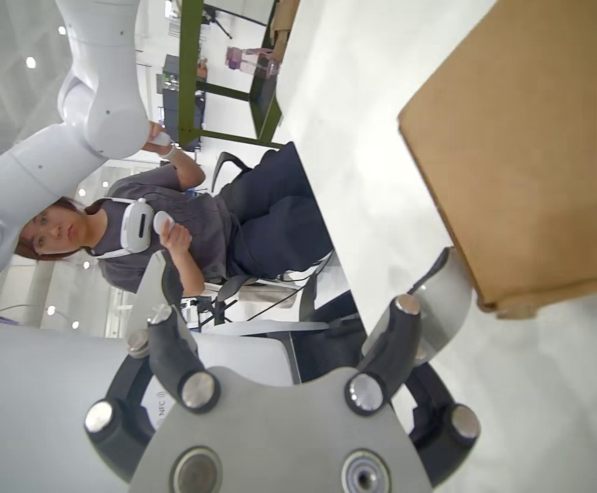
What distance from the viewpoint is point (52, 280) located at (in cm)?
310.5

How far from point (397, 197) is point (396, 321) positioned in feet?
0.465

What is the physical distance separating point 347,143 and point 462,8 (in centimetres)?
13.6

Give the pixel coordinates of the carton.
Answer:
(513, 164)

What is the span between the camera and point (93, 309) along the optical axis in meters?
3.193

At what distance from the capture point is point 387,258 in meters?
0.200

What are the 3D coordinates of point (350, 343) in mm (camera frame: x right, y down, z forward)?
(178, 322, 649)

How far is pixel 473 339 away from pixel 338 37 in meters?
0.325

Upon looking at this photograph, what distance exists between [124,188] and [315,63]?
751mm

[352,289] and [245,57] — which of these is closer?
[352,289]

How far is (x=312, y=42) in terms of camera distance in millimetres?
302

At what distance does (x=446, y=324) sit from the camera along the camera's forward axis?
0.246ft

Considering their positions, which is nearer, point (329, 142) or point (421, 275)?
point (421, 275)

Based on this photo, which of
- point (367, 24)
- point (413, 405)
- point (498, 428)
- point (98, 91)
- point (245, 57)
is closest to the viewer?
point (498, 428)

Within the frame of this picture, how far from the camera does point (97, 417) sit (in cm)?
5.5

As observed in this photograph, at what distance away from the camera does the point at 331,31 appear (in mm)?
257

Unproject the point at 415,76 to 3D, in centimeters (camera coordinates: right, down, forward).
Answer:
(9.7, -12.3, 16.4)

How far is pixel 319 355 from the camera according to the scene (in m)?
0.628
